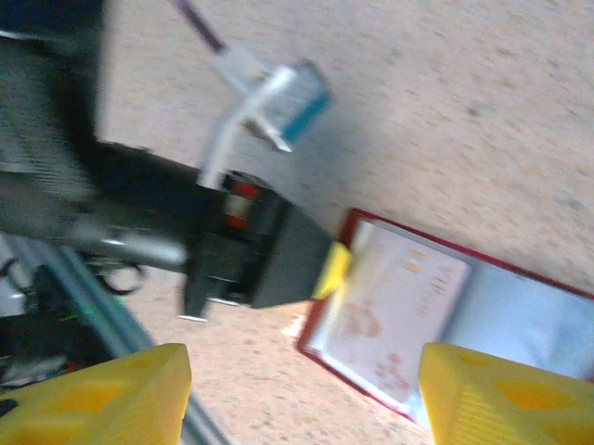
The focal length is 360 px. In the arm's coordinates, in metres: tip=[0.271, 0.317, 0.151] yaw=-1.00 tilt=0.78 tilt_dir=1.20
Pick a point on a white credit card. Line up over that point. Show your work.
White credit card: at (394, 305)
Where the gripper would land: (417, 316)
Error right in the picture ≈ -0.013 m
Error up in the picture ≈ 0.006 m
Picture right, in the arm's axes = (cos(yaw), sin(yaw)) = (cos(-1.00), sin(-1.00)) = (0.540, -0.841)
Picture up, in the arm's axes = (-sin(yaw), cos(yaw)) = (0.841, 0.540)
Move = error right · picture right + error up · picture up = -0.013 · (0.540, -0.841) + 0.006 · (0.841, 0.540) = (-0.002, 0.014) m
New position = tip + move = (0.271, 0.317) + (-0.002, 0.014) = (0.269, 0.331) m
Distance to move = √((-0.002)² + 0.014²) = 0.014 m
Lined up already (within 0.02 m)? 0.014 < 0.02, so yes
